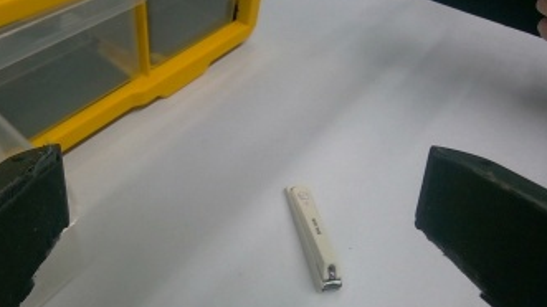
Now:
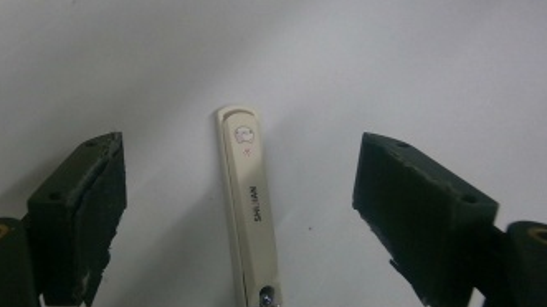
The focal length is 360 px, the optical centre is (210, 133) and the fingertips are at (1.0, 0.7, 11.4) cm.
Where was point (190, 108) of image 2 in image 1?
[266, 191]
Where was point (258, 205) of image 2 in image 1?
[318, 227]
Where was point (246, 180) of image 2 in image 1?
[309, 216]
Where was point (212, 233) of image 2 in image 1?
[293, 249]
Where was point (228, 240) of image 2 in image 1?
[303, 252]
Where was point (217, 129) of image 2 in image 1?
[287, 196]
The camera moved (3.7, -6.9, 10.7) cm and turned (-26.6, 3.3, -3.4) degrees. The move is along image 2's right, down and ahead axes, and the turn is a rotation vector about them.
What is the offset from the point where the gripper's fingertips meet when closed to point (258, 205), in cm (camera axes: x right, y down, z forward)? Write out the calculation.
Match in image 1: (318, 227)
Lens distortion: small
With the camera's turn undone = (318, 227) rotated by (26.6, -3.3, 3.4) degrees = (293, 62)
Disparity in y = 62 − 205 = -143 px
Pixels from centre = 62 − 133 = -71 px
Depth = (focal length × move down − pixels from centre × move ahead) ÷ disparity = (360 × (-6.9) − (-71) × 10.7) ÷ (-143) = (-2484 − (-759.7)) ÷ (-143) = -1724.3 ÷ (-143) = 12.1 cm
Right of the camera = (x − centre x) × depth ÷ focal length = (258 − 210) × 12.1 ÷ 360 = 1.6 cm
Down from the camera = (y − centre y) × depth ÷ focal length = (205 − 133) × 12.1 ÷ 360 = 2.4 cm
Offset = (right, down, depth) − fingertips = (1.6, 2.4, 12.1) − (1.0, 0.7, 11.4) = (0.6, 1.7, 0.7) cm
If I closed now, would that point be between the fingertips? maybe
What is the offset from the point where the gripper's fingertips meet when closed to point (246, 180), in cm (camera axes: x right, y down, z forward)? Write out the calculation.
Match in image 1: (309, 216)
Lens distortion: small
With the camera's turn undone = (309, 216) rotated by (26.6, -3.3, 3.4) degrees = (287, 51)
Disparity in y = 51 − 180 = -129 px
Pixels from centre = 51 − 133 = -82 px
Depth = (focal length × move down − pixels from centre × move ahead) ÷ disparity = (360 × (-6.9) − (-82) × 10.7) ÷ (-129) = (-2484 − (-877.4)) ÷ (-129) = -1606.6 ÷ (-129) = 12.5 cm
Right of the camera = (x − centre x) × depth ÷ focal length = (246 − 210) × 12.5 ÷ 360 = 1.2 cm
Down from the camera = (y − centre y) × depth ÷ focal length = (180 − 133) × 12.5 ÷ 360 = 1.6 cm
Offset = (right, down, depth) − fingertips = (1.2, 1.6, 12.5) − (1.0, 0.7, 11.4) = (0.2, 0.9, 1.1) cm
If I closed now, would that point be between the fingertips? maybe
